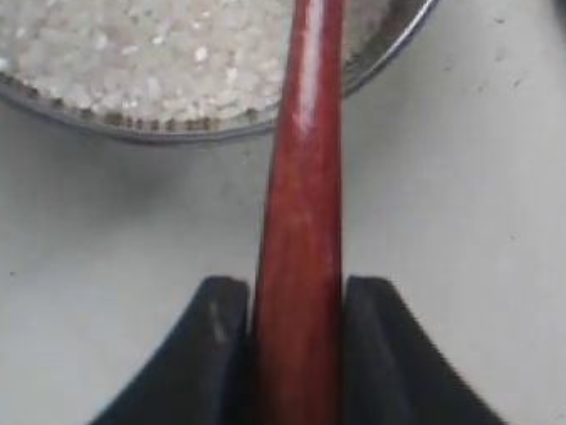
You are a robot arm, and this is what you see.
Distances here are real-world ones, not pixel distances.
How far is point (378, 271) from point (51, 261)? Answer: 9.9 cm
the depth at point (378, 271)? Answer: 26.2 cm
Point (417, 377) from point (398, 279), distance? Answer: 17.6 cm
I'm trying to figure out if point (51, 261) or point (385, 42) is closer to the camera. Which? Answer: point (385, 42)
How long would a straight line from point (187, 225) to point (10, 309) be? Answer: 5.1 cm
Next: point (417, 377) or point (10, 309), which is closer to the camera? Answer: point (417, 377)
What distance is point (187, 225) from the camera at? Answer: 23.9 cm
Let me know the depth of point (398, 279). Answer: 26.5 cm
